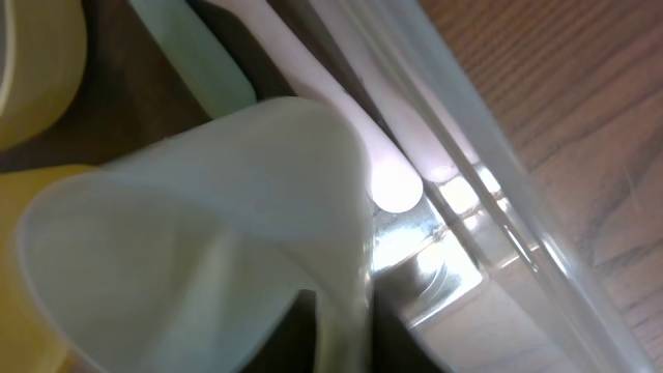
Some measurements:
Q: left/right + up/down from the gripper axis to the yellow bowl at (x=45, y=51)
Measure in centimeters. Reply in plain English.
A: Shift it 9.3 centimeters to the left and 6.4 centimeters up.
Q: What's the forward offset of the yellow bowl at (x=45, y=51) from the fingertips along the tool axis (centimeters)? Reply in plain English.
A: 4.6 centimeters along the approach axis.
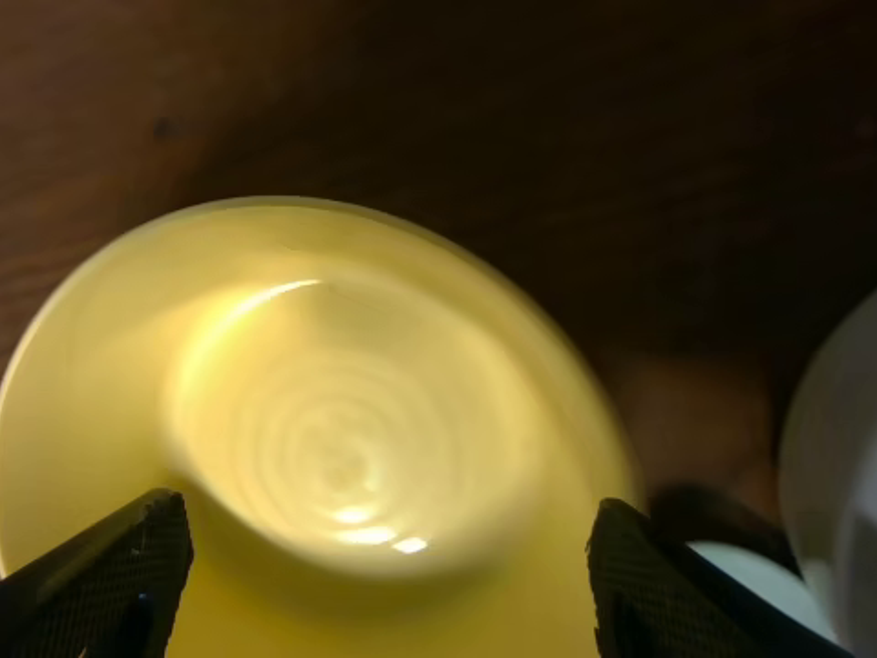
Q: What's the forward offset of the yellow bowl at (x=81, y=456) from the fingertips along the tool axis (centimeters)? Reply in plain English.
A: 3.5 centimeters along the approach axis.
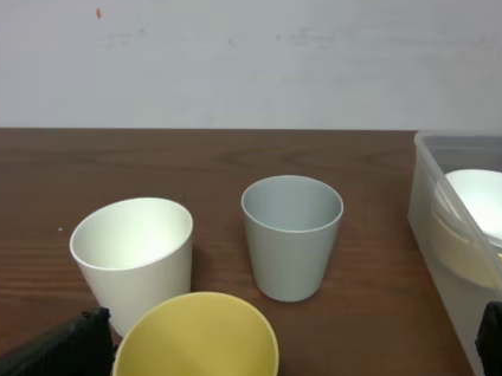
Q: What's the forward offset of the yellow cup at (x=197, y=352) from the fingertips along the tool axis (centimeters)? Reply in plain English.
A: 9.0 centimeters along the approach axis.
